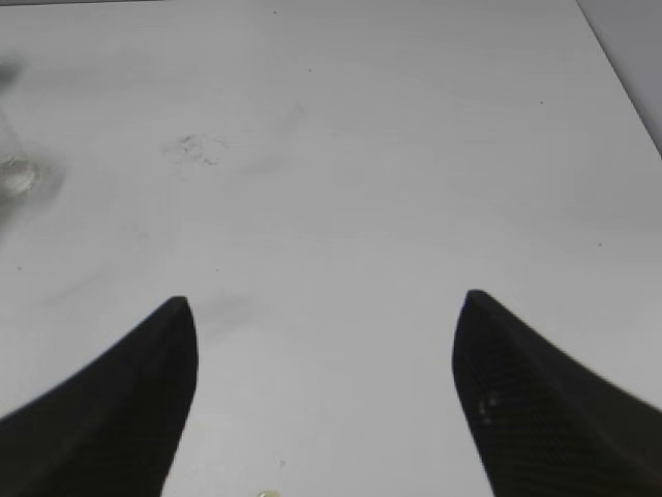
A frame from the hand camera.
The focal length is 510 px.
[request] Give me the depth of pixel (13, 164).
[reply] Pixel (13, 164) is at a depth of 44.3 cm.
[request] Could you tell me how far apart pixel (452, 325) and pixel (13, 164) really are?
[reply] The distance separating pixel (452, 325) and pixel (13, 164) is roughly 39.0 cm.
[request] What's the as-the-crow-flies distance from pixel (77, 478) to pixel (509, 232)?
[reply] The segment joining pixel (77, 478) and pixel (509, 232) has a length of 38.9 cm.
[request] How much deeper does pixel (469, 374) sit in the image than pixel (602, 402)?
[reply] The range offset of pixel (469, 374) beyond pixel (602, 402) is 3.6 cm.
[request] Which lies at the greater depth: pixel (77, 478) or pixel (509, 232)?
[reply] Given pixel (77, 478) and pixel (509, 232), the farther one from the lens is pixel (509, 232).
